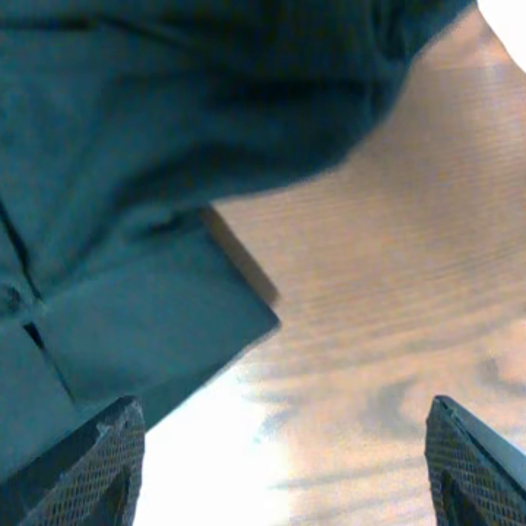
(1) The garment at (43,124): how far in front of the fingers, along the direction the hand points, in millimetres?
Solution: 156 millimetres
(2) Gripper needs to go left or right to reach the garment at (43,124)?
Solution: left
